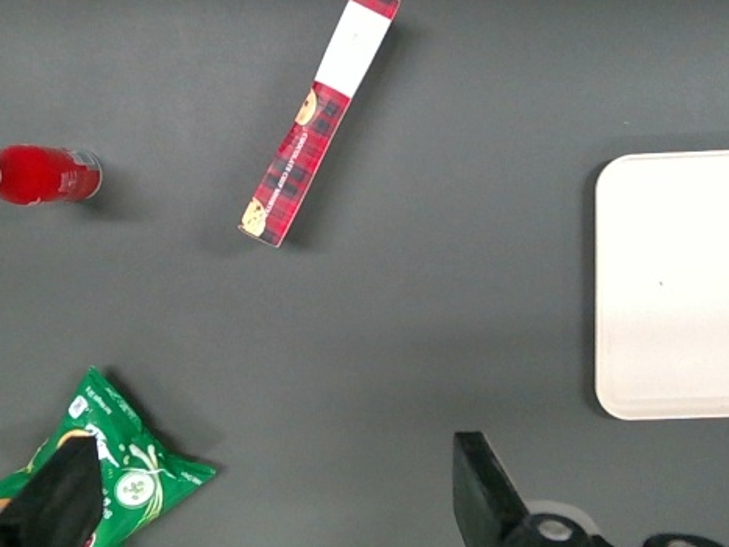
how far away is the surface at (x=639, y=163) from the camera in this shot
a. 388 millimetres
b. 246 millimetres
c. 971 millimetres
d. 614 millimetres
d
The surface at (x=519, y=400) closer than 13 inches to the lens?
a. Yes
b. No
b
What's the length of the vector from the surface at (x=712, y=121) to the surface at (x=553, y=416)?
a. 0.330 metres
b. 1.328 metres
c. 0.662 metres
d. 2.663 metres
a
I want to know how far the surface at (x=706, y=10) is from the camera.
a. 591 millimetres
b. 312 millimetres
a
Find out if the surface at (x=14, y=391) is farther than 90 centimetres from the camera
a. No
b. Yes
a
